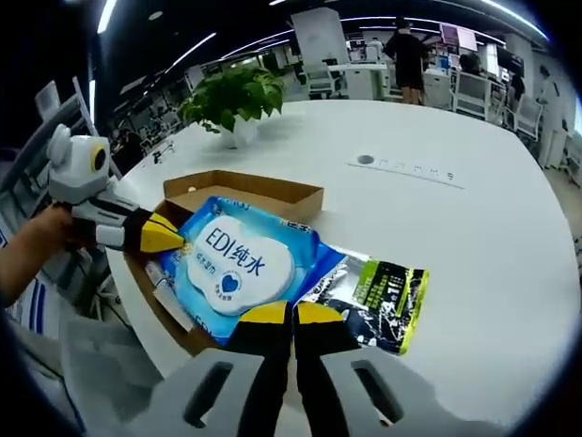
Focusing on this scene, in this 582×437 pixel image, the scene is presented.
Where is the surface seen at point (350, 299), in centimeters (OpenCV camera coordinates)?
(7.6, 10.5, 23.3)

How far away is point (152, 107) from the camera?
169.43 inches

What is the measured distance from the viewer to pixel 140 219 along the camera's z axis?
16.1 cm

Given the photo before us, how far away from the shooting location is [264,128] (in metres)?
0.770

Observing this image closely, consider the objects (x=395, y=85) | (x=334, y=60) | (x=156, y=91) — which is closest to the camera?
(x=395, y=85)

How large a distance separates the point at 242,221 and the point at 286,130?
61.2 cm

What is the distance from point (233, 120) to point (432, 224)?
0.560 m

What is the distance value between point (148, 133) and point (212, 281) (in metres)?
6.384

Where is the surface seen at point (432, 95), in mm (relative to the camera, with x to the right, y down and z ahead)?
(1879, -1616, 1723)

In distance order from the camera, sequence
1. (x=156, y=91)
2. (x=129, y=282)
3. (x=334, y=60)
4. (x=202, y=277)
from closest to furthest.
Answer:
(x=202, y=277) → (x=129, y=282) → (x=334, y=60) → (x=156, y=91)

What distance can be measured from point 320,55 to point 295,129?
5.061 meters

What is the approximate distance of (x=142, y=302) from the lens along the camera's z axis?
29.8 cm

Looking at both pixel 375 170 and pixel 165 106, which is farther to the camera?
pixel 165 106

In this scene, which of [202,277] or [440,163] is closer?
[202,277]

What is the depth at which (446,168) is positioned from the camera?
0.350 m

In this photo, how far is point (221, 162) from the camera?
63.2cm

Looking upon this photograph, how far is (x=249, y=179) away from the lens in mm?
415

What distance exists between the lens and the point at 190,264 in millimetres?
163

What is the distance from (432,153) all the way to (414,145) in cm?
6.2

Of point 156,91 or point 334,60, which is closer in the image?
point 334,60

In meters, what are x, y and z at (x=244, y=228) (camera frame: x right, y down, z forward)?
(-0.040, 0.009, 0.168)

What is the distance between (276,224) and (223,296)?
0.071 meters

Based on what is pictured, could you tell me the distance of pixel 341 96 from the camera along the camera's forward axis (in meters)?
2.711
